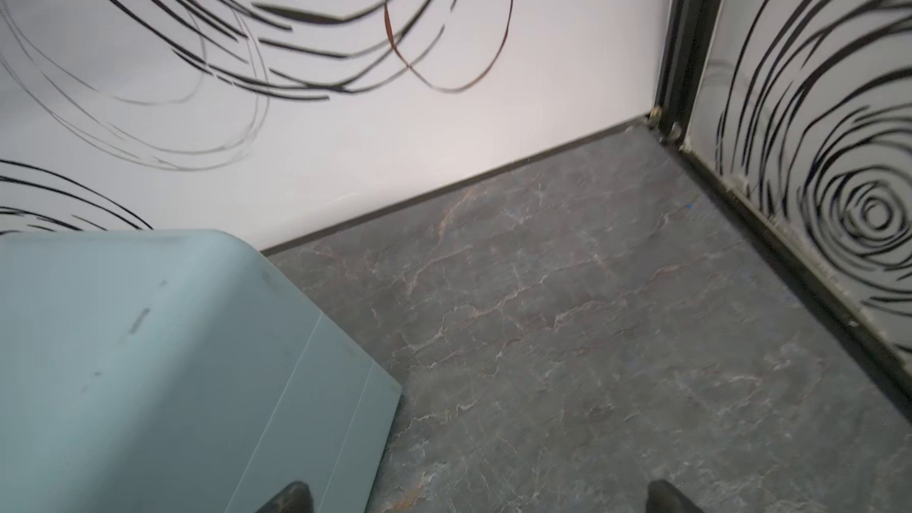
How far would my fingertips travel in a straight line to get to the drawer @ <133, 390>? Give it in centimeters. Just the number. 11.1
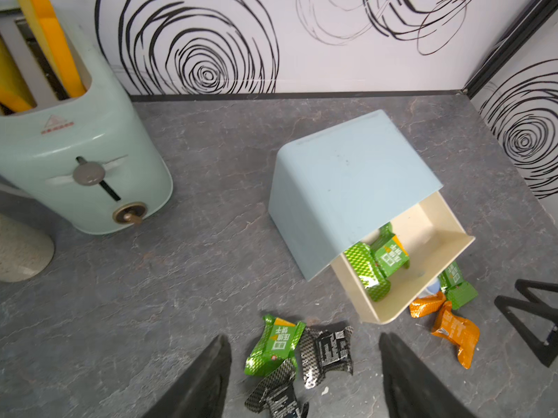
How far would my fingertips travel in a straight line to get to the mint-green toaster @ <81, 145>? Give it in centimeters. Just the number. 26.8
